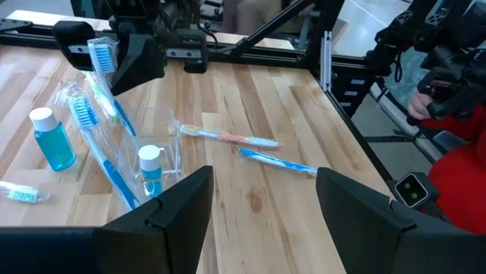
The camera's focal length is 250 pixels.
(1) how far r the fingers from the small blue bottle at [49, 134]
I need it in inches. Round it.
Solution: The fingertips are 12 inches from the small blue bottle at [49, 134].
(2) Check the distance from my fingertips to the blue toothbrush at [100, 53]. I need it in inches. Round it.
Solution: My estimate: 9 inches.
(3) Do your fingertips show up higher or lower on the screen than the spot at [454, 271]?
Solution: In the 2D image, the fingertips appear higher than the spot at [454, 271].
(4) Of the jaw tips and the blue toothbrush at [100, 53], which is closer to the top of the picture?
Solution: The blue toothbrush at [100, 53] is closer to the top edge than the jaw tips.
